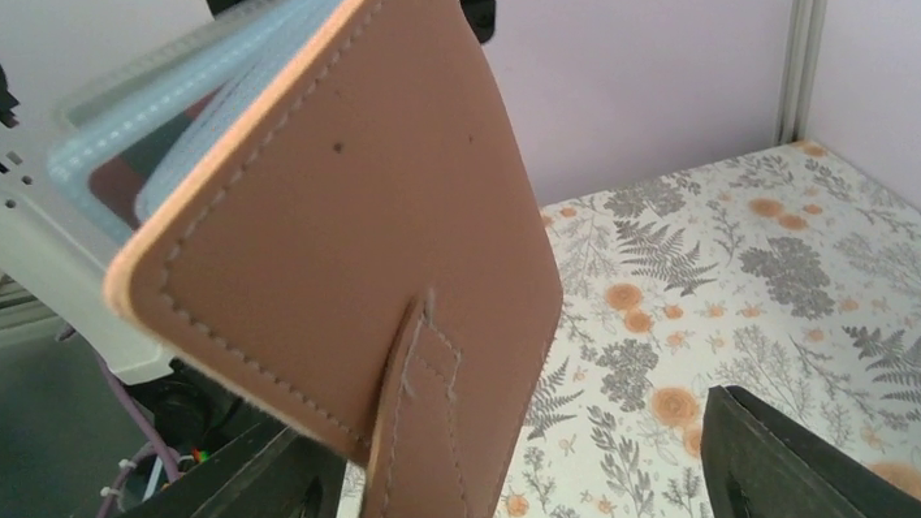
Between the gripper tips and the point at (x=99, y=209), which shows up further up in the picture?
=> The point at (x=99, y=209).
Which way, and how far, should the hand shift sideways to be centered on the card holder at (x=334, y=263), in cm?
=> 2.6cm to the left.
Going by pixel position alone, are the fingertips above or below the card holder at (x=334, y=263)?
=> Below.
